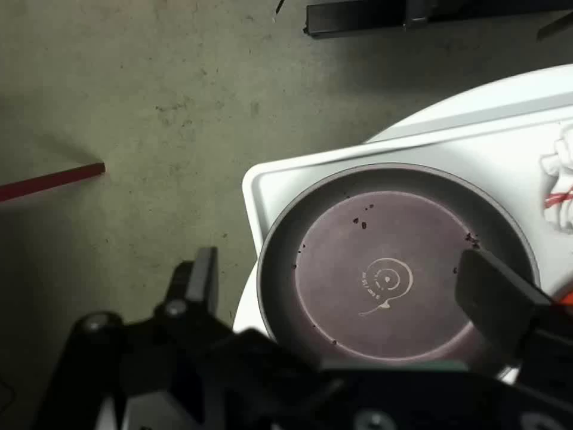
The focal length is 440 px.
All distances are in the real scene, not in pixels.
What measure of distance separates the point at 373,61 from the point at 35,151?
4.035 ft

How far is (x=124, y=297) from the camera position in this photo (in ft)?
5.380

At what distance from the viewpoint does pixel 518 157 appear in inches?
20.57

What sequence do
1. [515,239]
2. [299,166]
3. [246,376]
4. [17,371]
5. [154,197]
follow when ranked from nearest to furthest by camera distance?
[246,376] → [515,239] → [299,166] → [154,197] → [17,371]

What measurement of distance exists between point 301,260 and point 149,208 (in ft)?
3.456

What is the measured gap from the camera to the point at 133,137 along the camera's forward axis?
1.472 metres

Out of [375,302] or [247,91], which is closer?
[375,302]

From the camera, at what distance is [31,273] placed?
1706 mm

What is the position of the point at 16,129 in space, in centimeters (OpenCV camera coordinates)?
(-100.3, -31.9, 155.7)

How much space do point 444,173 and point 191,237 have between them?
1.156 meters

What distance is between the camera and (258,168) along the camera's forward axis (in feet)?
1.918

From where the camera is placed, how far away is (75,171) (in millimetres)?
1358

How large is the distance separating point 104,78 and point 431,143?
1.259m

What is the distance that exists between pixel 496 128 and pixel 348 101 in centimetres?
84.9

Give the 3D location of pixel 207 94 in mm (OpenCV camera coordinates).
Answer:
(-253, -385, 1385)

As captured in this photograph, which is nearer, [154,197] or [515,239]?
[515,239]

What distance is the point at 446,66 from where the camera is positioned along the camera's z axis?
1244 millimetres

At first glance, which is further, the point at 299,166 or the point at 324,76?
the point at 324,76

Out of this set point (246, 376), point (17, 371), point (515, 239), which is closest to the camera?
point (246, 376)

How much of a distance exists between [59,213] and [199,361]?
1.733 metres

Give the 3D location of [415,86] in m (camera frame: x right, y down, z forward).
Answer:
(0.362, -0.363, 1.268)

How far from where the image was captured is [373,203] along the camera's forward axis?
1.862 feet

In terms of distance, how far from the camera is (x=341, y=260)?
596 millimetres
